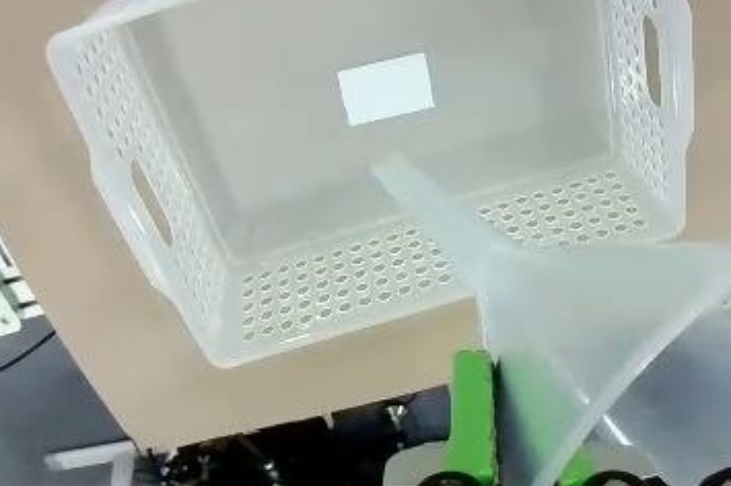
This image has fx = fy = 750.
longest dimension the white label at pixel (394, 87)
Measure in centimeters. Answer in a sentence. Measured along its longest side, the white label at pixel (394, 87) is about 5.0 centimeters.
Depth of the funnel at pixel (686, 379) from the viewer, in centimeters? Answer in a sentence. The camera sees the funnel at pixel (686, 379) at a depth of 16.3 centimeters.
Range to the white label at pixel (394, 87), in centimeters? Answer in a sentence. The white label at pixel (394, 87) appears at a camera distance of 41.6 centimeters.
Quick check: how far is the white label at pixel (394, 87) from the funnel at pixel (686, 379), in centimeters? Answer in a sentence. The actual distance between the white label at pixel (394, 87) and the funnel at pixel (686, 379) is close to 29.2 centimeters.
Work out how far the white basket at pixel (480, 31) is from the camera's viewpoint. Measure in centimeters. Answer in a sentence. The distance between the lens and the white basket at pixel (480, 31) is 40.8 centimeters.
